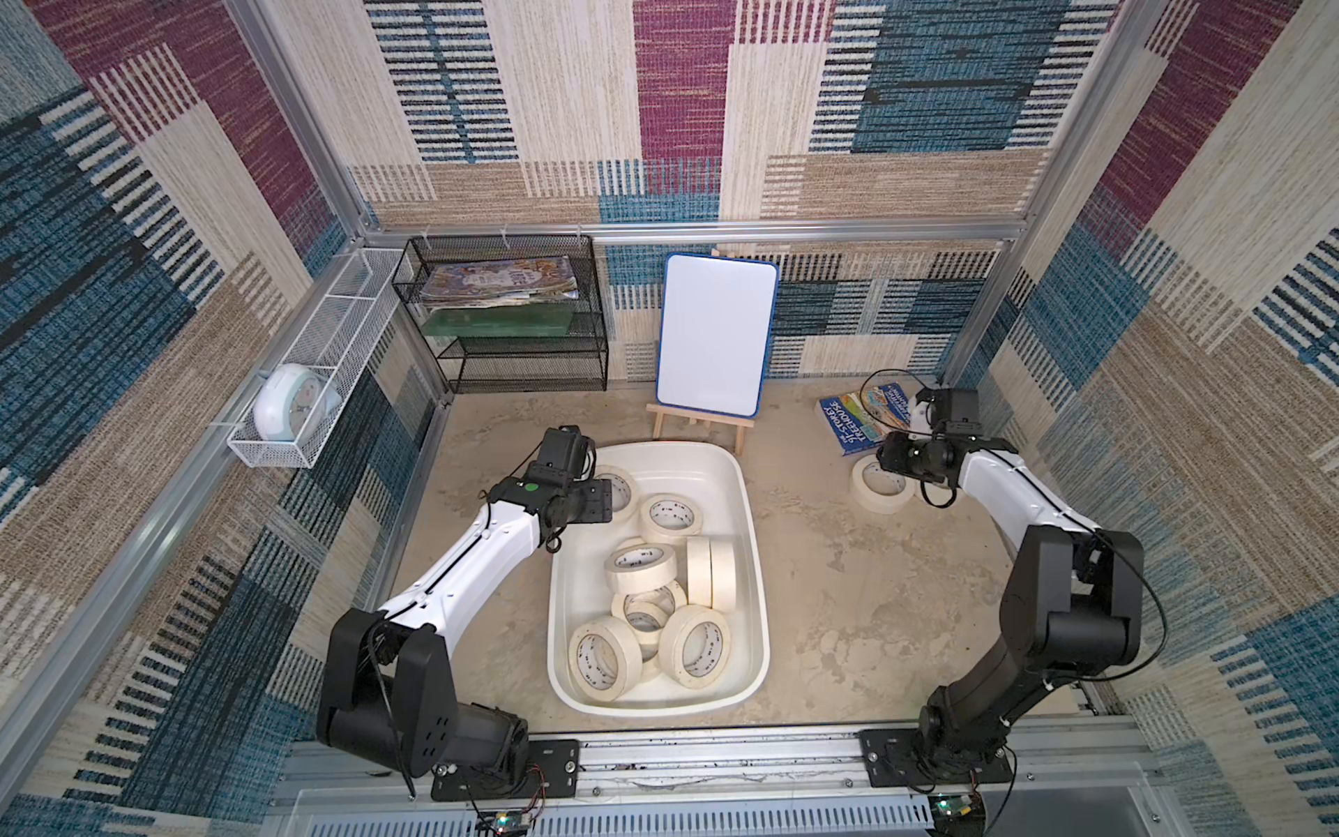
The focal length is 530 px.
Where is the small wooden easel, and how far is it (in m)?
(740, 423), 1.054 m
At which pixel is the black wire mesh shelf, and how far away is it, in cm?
(526, 313), 106.0 cm
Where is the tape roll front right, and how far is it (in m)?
(694, 643), 0.848 m
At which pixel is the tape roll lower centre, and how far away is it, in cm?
(649, 611), 85.5 cm
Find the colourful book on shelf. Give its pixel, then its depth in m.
(457, 282), 0.857 m
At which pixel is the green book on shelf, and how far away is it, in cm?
(458, 319), 101.2 cm
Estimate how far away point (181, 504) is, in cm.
57.3
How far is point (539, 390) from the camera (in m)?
1.262
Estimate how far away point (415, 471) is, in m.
1.146
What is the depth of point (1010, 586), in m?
0.526
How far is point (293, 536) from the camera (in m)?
0.787
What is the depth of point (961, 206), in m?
0.960
